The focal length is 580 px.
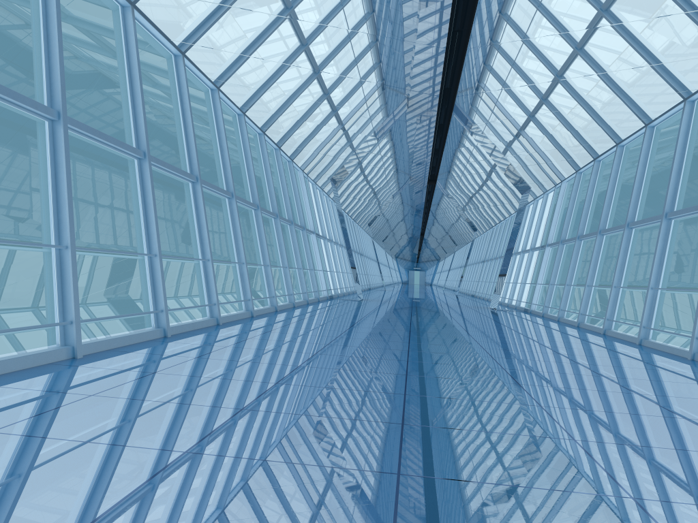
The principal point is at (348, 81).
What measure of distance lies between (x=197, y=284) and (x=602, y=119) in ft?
67.0

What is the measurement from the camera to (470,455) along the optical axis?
2.96 m

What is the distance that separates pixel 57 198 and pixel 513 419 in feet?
14.7

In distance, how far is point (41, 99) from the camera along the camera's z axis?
1582 inches

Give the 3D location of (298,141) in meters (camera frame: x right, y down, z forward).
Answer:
(-1.38, 1.65, 15.95)

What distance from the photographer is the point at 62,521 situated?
1.94 m

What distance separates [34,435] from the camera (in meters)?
2.85

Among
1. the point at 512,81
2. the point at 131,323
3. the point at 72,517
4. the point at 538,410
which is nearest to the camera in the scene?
the point at 72,517

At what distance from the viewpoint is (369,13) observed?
672 cm

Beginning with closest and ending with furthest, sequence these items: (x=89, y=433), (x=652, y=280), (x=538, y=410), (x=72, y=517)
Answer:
(x=72, y=517)
(x=89, y=433)
(x=538, y=410)
(x=652, y=280)

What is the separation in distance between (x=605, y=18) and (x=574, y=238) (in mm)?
11687

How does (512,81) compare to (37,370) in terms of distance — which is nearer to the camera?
(37,370)

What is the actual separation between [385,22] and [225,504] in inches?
208

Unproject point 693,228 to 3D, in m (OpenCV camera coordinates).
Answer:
(16.76, 7.14, 28.08)

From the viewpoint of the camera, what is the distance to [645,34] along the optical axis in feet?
24.5

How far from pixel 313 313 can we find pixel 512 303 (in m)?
10.1

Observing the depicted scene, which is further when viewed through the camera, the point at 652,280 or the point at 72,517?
the point at 652,280

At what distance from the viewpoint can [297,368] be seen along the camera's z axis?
5337 millimetres

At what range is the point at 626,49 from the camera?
793cm

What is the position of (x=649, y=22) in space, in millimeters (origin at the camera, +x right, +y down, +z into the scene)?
(3692, -726, 7095)

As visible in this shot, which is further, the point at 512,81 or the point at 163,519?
the point at 512,81

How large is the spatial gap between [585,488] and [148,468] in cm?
193

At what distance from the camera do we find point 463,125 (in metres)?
10.8
